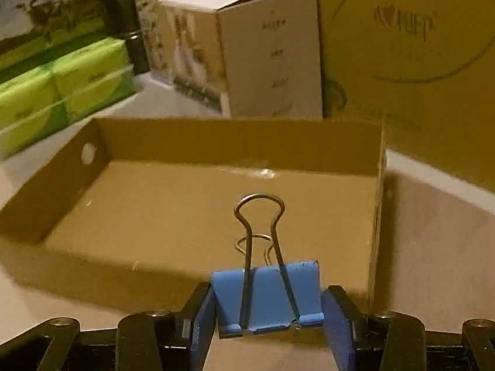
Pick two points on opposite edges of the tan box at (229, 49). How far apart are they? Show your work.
Actual span ~ 17.5 cm
Edges: (167, 52), (319, 46)
Span in pixels = sqrt((319 - 167)**2 + (52 - 46)**2) = 152 px
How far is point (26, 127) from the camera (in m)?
0.577
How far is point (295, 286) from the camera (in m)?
0.142
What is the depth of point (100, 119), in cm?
48.9
